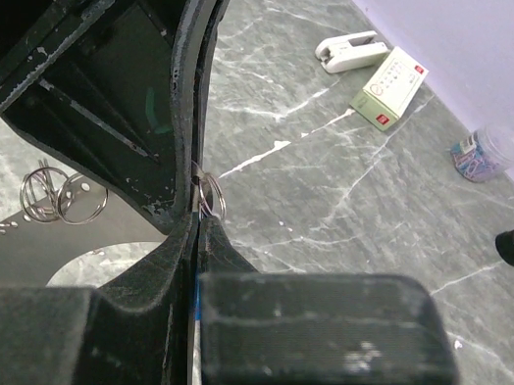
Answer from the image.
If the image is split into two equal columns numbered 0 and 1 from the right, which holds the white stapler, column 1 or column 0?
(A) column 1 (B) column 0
(B)
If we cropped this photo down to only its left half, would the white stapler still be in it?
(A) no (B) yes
(A)
